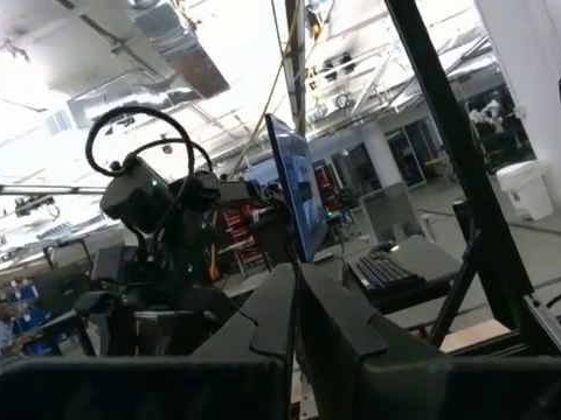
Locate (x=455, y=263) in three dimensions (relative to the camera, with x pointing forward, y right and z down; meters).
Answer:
(1.095, 0.494, 0.152)

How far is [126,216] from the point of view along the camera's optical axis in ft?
1.28

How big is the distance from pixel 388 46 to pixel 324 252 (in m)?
4.80

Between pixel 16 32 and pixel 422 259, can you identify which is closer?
pixel 422 259

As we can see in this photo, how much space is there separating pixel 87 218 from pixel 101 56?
243.1cm

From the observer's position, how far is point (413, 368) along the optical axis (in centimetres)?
4.3

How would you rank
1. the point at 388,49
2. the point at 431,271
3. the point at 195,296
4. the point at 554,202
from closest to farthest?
1. the point at 195,296
2. the point at 431,271
3. the point at 554,202
4. the point at 388,49

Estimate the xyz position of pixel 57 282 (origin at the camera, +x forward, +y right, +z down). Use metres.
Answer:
(4.182, -2.556, 0.839)

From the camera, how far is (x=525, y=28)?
3.71 meters

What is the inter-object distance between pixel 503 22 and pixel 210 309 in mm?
4544

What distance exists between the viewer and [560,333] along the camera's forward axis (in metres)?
0.62

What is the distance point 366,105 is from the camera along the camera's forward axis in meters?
5.45

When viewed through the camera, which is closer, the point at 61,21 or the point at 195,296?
the point at 195,296

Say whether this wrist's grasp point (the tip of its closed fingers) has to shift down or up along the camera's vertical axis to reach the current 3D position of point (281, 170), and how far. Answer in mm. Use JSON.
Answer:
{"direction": "up", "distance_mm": 131}

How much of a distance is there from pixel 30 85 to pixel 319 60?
357.4 cm

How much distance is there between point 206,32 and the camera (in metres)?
3.55

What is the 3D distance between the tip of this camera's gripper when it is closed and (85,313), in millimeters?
370

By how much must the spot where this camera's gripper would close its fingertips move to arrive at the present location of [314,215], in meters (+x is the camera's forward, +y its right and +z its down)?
(1.264, 0.117, -0.001)

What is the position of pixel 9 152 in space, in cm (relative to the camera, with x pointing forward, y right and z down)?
(392.9, -293.4, -62.7)

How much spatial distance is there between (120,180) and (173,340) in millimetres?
182

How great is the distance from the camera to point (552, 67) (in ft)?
12.04

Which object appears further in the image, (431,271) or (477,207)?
(431,271)

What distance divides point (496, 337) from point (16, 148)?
4658 mm

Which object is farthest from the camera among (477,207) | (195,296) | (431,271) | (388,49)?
(388,49)

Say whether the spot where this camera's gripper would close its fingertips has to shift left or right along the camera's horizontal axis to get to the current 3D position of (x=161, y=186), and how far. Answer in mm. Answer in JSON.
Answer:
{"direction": "left", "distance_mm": 134}

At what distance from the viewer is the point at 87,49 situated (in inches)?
132.08

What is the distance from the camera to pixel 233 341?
0.206 ft
